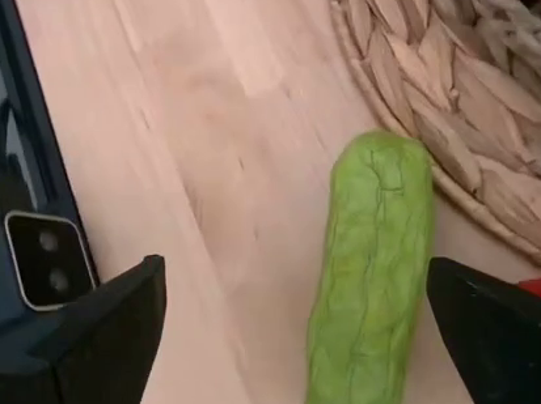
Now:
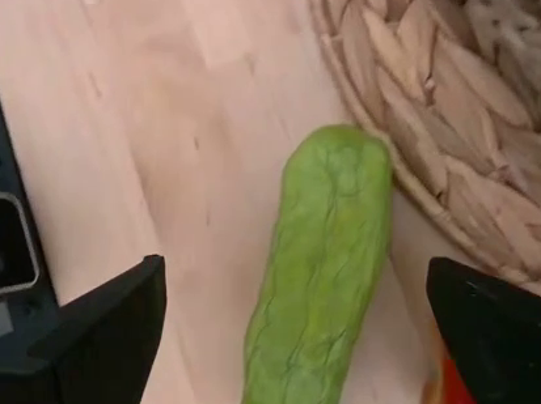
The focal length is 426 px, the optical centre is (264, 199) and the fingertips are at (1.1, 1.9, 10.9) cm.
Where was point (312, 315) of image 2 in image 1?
[371, 304]
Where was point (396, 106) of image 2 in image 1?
[425, 115]
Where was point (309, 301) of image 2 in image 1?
[367, 291]
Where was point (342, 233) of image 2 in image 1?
[392, 224]
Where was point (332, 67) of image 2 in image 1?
[362, 85]
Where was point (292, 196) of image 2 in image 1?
[343, 194]
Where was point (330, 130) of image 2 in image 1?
[371, 134]
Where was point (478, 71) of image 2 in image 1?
[496, 78]
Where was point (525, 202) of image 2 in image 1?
out of view
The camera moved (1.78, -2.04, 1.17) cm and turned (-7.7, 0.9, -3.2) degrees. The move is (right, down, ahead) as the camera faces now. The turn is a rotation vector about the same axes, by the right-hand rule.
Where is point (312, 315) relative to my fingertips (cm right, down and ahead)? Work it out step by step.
Same point in image 1: (371, 304)
Lens distortion: small
Corrected for the turn = (371, 304) rotated by (7.7, -0.9, 3.2) degrees = (357, 250)
Shift in y = 250 - 315 = -65 px
Pixels from centre = 250 - 199 = 51 px
Depth = (focal length · move down - pixels from centre · move ahead) / shift = (426 · (-2.04) - 51 · 1.17) / (-65) = (-869.04 - 59.67) / (-65) = -928.71 / (-65) = 14.3 cm
Right of the camera = (x - centre x) · depth / focal length = (312 - 264) · 14.3 / 426 = 1.6 cm
Down from the camera = (y - centre y) · depth / focal length = (315 - 199) · 14.3 / 426 = 3.9 cm
Offset = (right, down, depth) - fingertips = (1.6, 3.9, 14.3) - (1.1, 1.9, 10.9) = (0.5, 2.0, 3.4) cm
Is that point where the fingertips would close? no
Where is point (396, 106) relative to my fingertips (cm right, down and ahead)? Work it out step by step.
Same point in image 1: (425, 115)
Lens distortion: small
Corrected for the turn = (425, 115) rotated by (7.7, -0.9, 3.2) degrees = (429, 64)
Shift in y = 64 - 106 = -42 px
Pixels from centre = 64 - 199 = -135 px
Depth = (focal length · move down - pixels from centre · move ahead) / shift = (426 · (-2.04) - (-135) · 1.17) / (-42) = (-869.04 - (-157.95)) / (-42) = -711.09 / (-42) = 16.9 cm
Right of the camera = (x - centre x) · depth / focal length = (396 - 264) · 16.9 / 426 = 5.2 cm
Down from the camera = (y - centre y) · depth / focal length = (106 - 199) · 16.9 / 426 = -3.7 cm
Offset = (right, down, depth) - fingertips = (5.2, -3.7, 16.9) - (1.1, 1.9, 10.9) = (4.1, -5.6, 6.0) cm
Is that point where the fingertips would close? no
